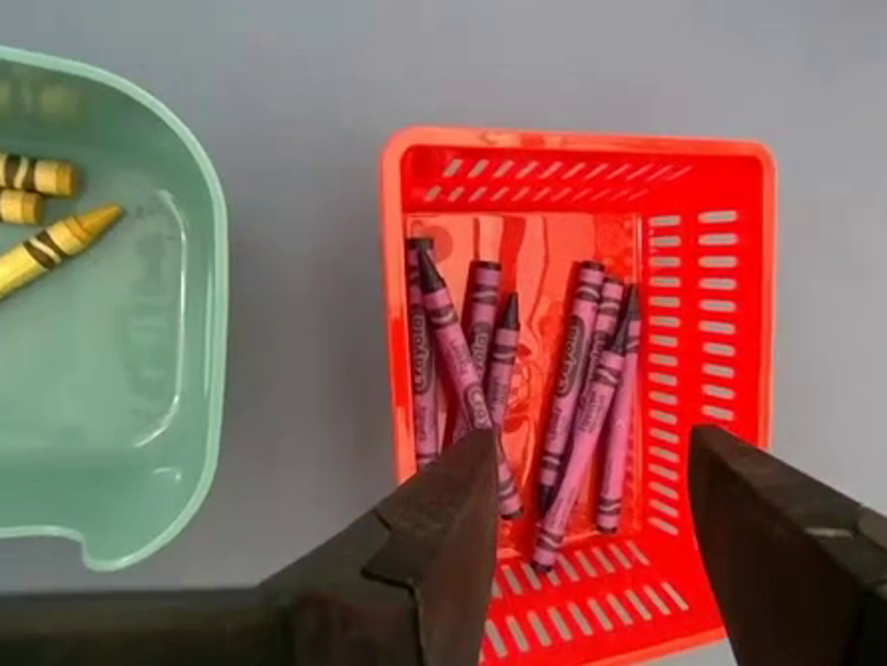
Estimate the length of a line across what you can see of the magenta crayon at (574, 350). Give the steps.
Physical size ≈ 9.0 cm
Endpoints: (542, 511), (593, 261)
Size in pixels = √((593 - 542)² + (511 - 261)²) = 255 px
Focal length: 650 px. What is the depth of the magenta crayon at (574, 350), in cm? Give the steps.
Depth = focal length × physical size / size in pixels = 650 × 9.0 / 255 = 22.9 cm
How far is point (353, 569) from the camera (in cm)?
6.1
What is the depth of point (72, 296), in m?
0.176
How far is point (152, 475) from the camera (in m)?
0.174
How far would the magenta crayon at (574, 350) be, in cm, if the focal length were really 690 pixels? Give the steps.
Depth = focal length × physical size / size in pixels = 690 × 9.0 / 255 = 24.4 cm
